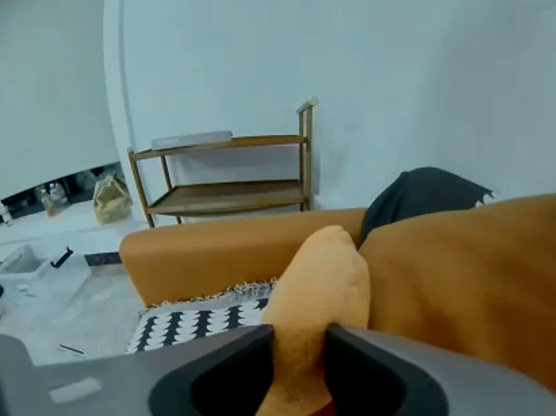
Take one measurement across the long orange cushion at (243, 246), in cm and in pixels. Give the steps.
Actual size ≈ 14.0 cm
Edges: (239, 218), (250, 283)
Apparent size = sqrt((250 - 239)^2 + (283 - 218)^2) = 66 px
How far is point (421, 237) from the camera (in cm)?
20.6
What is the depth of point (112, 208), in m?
0.854
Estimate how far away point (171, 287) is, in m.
0.401
